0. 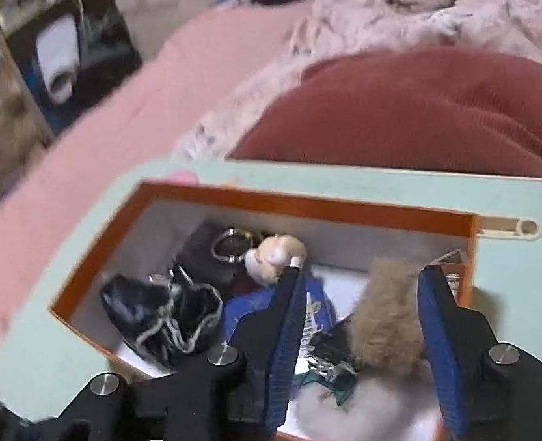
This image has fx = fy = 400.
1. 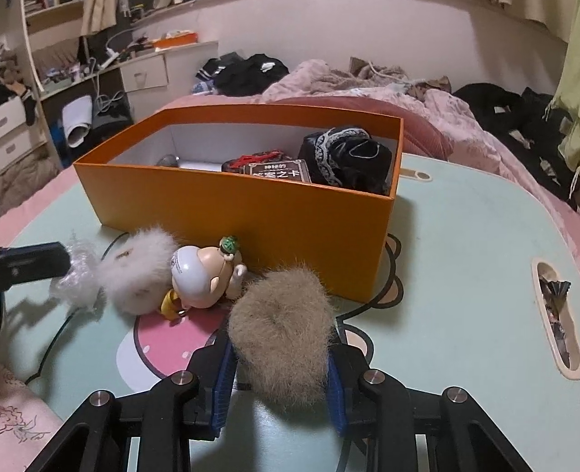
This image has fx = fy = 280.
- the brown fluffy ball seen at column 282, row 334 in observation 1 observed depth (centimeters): 9.2
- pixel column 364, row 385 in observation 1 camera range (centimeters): 7.0
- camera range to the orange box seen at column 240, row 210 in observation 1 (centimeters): 13.2
